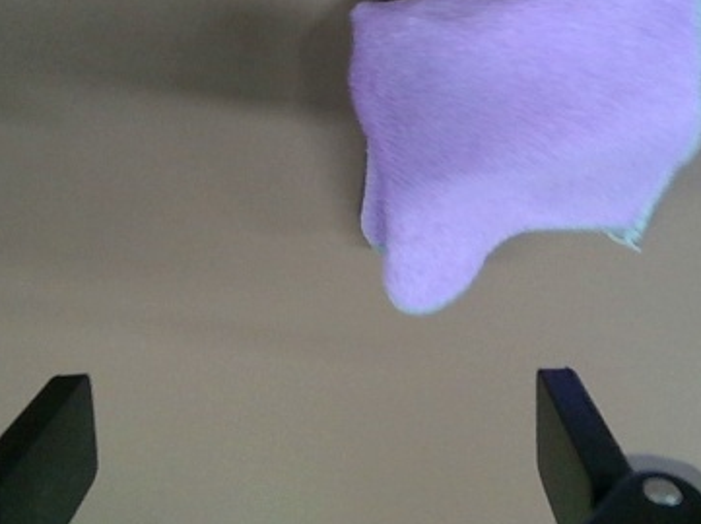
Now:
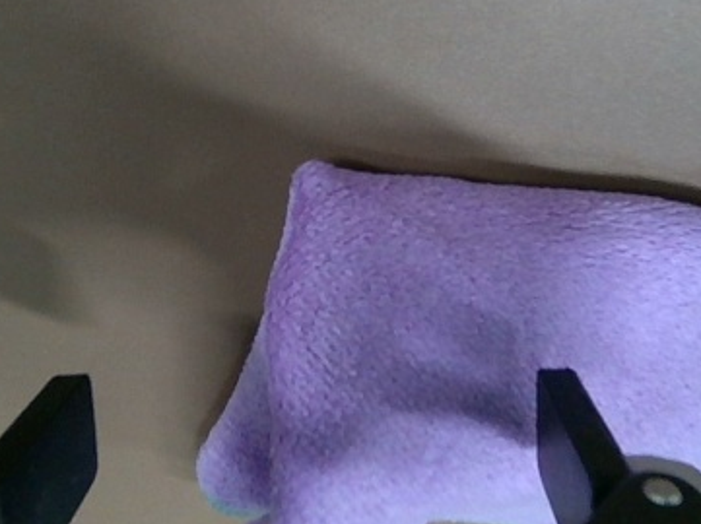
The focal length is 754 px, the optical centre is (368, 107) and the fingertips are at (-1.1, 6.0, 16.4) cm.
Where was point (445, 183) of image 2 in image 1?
out of view
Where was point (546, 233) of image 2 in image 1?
[510, 1]
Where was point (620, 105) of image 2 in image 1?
out of view
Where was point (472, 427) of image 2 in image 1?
[500, 130]
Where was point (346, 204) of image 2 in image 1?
[378, 18]
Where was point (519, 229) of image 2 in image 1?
[492, 3]
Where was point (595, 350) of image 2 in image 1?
[563, 64]
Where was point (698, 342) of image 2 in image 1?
[637, 44]
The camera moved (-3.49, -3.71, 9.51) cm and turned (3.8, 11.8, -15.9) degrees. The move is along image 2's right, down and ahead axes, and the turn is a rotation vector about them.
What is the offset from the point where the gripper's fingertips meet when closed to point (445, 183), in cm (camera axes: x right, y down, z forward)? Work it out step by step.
Match in image 1: out of view, so can't triangulate
Depth by eye ≈ 15.9 cm
Right of the camera = (x - centre x) × depth / focal length = (445 - 368) × 15.9 / 754 = 1.6 cm
Down from the camera = (y - centre y) × depth / focal length = (183 - 107) × 15.9 / 754 = 1.6 cm
From the fingertips = (right, down, depth) - fingertips = (1.6, 1.6, 15.9) - (-1.1, 6.0, 16.4) = (2.7, -4.4, -0.5) cm
Would closing now pinch that exact spot? no
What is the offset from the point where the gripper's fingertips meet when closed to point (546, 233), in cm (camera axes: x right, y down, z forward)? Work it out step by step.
Match in image 1: (510, 1)
Lens distortion: small
Corrected for the turn = (510, 1) rotated by (-3.8, -11.8, 15.9) degrees = (371, 73)
Parallax in x = 371 - 546 = -175 px
Pixels from centre = 371 - 368 = 3 px
Depth = (focal length × move right - pixels from centre × move ahead) / parallax = (754 × (-3.49) - 3 × 9.51) / (-175) = (-2631.46 - 28.53) / (-175) = -2659.99 / (-175) = 15.2 cm
Right of the camera = (x - centre x) × depth / focal length = (546 - 368) × 15.2 / 754 = 3.6 cm
Down from the camera = (y - centre y) × depth / focal length = (233 - 107) × 15.2 / 754 = 2.5 cm
From the fingertips = (right, down, depth) - fingertips = (3.6, 2.5, 15.2) - (-1.1, 6.0, 16.4) = (4.7, -3.5, -1.2) cm
Would closing now pinch that exact spot? no
